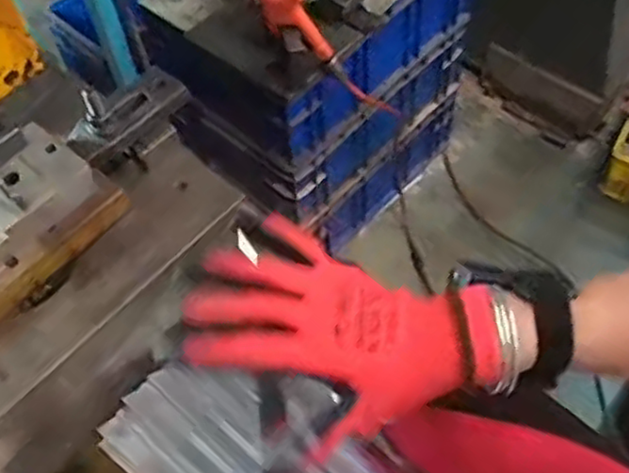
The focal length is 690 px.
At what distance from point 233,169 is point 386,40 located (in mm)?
348

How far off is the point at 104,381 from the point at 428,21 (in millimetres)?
802

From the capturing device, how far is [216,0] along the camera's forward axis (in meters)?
1.007

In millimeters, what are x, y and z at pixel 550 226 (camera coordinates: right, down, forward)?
(469, -20, 1365)

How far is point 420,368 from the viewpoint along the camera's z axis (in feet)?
1.249

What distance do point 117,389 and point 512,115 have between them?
115.9 cm

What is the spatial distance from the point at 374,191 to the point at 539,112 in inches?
17.58

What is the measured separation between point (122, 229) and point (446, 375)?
0.340 meters

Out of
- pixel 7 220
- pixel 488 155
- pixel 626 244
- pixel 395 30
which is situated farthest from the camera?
pixel 488 155

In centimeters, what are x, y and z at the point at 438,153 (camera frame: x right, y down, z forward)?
(26.4, -17.7, 146.7)

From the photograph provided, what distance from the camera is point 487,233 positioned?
4.371ft

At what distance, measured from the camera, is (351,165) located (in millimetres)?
1208

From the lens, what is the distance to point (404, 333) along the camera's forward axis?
0.394m

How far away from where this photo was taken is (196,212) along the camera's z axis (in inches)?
24.96

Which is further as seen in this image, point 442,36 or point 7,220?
point 442,36

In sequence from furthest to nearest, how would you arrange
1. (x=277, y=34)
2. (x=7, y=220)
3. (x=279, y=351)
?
1. (x=277, y=34)
2. (x=7, y=220)
3. (x=279, y=351)

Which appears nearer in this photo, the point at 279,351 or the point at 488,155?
the point at 279,351

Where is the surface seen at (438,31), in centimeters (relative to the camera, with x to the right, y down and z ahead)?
(21.0, -34.7, 117.0)

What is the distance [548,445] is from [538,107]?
42.47 inches

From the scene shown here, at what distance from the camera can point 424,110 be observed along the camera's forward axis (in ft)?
4.418

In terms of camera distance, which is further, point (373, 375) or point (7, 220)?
point (7, 220)

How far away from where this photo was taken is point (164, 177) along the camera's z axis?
24.76 inches

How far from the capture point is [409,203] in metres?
1.372
